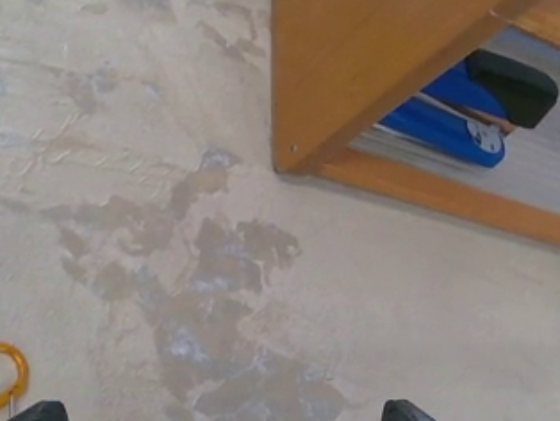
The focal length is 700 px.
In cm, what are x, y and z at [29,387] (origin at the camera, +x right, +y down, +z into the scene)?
(-10.2, 7.2, 27.3)

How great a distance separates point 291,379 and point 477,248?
0.170 metres

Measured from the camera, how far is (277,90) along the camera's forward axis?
393 mm

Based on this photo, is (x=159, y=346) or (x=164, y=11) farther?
(x=164, y=11)

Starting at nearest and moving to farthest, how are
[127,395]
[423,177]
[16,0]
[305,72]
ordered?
[127,395] < [16,0] < [305,72] < [423,177]

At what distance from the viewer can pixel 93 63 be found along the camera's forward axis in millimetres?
348

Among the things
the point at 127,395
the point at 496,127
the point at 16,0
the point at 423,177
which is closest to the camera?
the point at 127,395

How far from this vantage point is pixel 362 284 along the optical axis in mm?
385

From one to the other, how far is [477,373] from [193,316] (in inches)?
7.22

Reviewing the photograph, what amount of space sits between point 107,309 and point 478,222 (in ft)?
0.789

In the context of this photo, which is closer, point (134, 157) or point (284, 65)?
point (134, 157)

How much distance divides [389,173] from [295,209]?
0.189 feet

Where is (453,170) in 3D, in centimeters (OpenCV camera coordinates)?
(11.0, -2.4, 45.0)

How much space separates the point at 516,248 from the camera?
46.6 centimetres

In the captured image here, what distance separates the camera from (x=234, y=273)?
1.131 ft

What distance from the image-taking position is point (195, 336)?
0.320 meters

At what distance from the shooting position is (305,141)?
35.6cm

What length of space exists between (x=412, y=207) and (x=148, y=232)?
0.174m

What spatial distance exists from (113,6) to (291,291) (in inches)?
6.79

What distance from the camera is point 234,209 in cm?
35.9

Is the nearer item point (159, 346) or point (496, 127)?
point (159, 346)

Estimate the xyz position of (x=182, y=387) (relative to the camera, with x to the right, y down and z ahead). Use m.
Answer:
(-0.044, 0.080, 0.307)

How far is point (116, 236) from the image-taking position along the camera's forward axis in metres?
0.319
